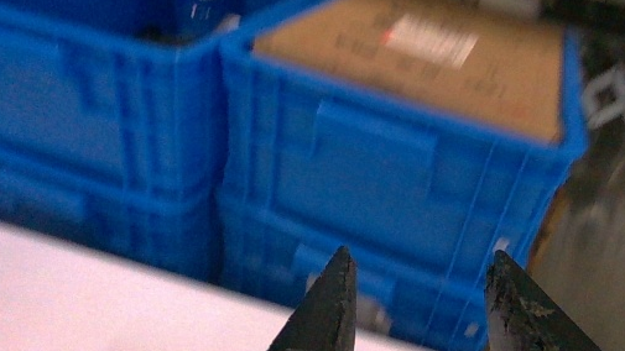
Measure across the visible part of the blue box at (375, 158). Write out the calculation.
Actual size: about 31.4 cm
Endpoints: (227, 158), (574, 159)
Size in the image = sqrt((574 - 227)^2 + (159 - 158)^2) = 347 px
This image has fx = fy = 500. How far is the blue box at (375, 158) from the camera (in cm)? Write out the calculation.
Distance = focal length * actual size / size in the image = 500 * 31.4 / 347 = 45.2 cm
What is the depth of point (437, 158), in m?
0.410
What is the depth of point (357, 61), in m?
0.490
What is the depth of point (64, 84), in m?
0.442
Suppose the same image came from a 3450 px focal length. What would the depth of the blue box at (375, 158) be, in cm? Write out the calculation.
Distance = focal length * actual size / size in the image = 3450 * 31.4 / 347 = 312.2 cm
